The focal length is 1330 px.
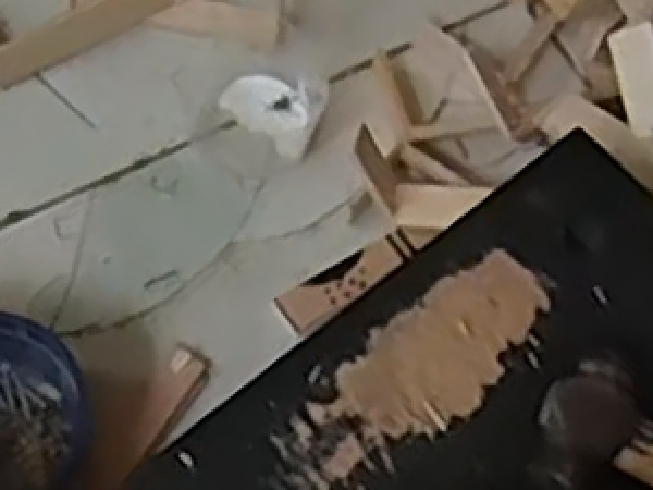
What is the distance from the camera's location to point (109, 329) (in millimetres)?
563

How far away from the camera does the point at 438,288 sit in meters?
0.443

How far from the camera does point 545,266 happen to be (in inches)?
17.76

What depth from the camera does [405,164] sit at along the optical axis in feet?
1.962

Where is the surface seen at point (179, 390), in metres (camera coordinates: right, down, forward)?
(-0.060, 0.060, 0.546)

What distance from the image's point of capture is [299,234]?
58.8cm

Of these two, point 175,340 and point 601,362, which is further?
point 175,340

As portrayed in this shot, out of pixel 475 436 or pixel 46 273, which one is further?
pixel 46 273

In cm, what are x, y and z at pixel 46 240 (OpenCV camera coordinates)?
(-12.3, -0.2, 58.0)

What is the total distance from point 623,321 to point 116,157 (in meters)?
0.256

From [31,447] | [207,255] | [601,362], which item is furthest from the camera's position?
[207,255]

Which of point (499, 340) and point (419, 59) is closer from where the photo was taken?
point (499, 340)

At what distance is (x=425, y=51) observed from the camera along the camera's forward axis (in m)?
0.639

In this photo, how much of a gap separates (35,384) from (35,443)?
2.5cm

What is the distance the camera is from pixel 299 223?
1.937 ft

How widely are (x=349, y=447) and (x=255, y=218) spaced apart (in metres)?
0.194

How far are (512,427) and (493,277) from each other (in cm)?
5.1

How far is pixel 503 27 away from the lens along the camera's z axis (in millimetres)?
661

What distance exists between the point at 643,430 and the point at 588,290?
5.3cm

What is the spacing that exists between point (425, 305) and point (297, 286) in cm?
14.3

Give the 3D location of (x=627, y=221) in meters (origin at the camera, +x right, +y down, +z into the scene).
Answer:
(0.104, -0.009, 0.469)

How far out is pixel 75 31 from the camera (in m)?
0.616

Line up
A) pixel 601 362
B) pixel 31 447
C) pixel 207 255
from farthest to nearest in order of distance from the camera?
pixel 207 255 > pixel 31 447 > pixel 601 362
